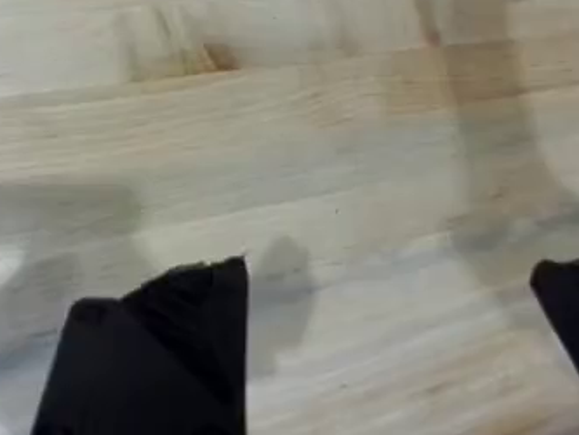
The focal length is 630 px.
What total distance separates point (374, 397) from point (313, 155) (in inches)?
7.00

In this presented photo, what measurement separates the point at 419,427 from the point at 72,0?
1.235ft

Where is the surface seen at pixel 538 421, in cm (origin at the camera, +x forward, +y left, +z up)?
(52.0, -19.9, -16.4)

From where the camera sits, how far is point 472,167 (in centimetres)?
49.8

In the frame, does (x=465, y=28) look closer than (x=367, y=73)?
No

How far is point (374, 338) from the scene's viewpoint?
457 millimetres

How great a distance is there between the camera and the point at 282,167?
43.0 cm

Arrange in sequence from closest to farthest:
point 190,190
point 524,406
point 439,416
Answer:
point 190,190, point 439,416, point 524,406

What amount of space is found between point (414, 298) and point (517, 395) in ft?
0.41

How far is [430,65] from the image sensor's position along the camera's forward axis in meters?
0.48

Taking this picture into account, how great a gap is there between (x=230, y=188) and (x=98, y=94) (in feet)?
0.33

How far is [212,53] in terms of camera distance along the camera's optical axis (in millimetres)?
411

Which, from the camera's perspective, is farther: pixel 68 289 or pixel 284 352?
pixel 284 352

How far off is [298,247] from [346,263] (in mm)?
40

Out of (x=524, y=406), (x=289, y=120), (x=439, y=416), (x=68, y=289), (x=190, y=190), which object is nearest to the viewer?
(x=68, y=289)

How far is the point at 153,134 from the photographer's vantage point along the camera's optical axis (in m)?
0.39

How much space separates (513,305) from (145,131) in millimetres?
318

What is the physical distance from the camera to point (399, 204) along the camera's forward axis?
46.9 centimetres

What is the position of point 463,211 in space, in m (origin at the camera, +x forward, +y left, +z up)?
(0.493, -0.132, 0.004)

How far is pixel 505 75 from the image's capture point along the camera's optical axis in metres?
0.51

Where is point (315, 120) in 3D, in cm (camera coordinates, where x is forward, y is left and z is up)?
(44.2, -1.8, 6.7)

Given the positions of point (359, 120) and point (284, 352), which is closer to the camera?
point (284, 352)

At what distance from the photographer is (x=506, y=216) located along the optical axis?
0.51 meters
